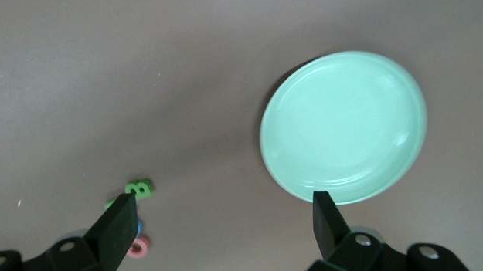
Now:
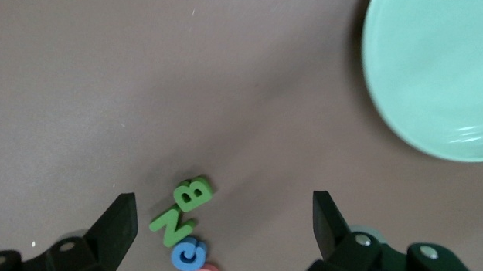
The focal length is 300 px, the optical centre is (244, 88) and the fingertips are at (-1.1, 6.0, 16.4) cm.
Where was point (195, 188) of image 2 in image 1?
[140, 186]
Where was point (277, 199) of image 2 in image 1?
[195, 202]
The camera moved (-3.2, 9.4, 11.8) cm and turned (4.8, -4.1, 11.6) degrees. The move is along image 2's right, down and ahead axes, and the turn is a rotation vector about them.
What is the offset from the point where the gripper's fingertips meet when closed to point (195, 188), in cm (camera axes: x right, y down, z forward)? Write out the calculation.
Match in image 1: (140, 186)
Lens distortion: small
Without the rotation = (140, 186) rotated by (-4.8, 4.1, -11.6) degrees = (185, 230)
Disparity in y = 230 - 188 = 42 px
Pixels from centre = 230 - 88 = 142 px
Depth = (focal length * move down - pixels from centre * move ahead) / disparity = (300 * 9.4 - 142 * 11.8) / 42 = (2820 - 1675.6) / 42 = 1144.4 / 42 = 27.2 cm
Right of the camera = (x - centre x) * depth / focal length = (195 - 244) * 27.2 / 300 = -4.4 cm
Down from the camera = (y - centre y) * depth / focal length = (188 - 88) * 27.2 / 300 = 9.1 cm
From the fingertips = (right, down, depth) - fingertips = (-4.4, 9.1, 27.2) - (-1.1, 6.0, 16.4) = (-3.3, 3.1, 10.8) cm
Between the fingers? no
